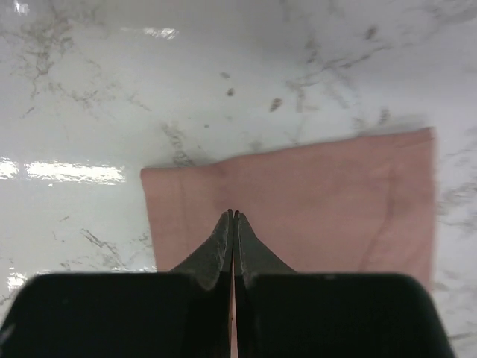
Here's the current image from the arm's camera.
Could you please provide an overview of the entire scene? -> A reddish-pink cloth is spread on a pale surface with grey, marble-like markings. Bright reflections of light appear on the left side of the surface. A black gripper with pointed tips extends into the view from the bottom, in front of part of the cloth.
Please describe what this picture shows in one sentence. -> The picture shows a piece of dusty-pink fabric lying on a white, marble-patterned surface, with a dark gripper at the bottom of the view.
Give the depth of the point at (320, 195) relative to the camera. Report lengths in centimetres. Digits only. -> 23.5
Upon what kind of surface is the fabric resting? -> The fabric is resting on a white surface with grey, marble-like markings.
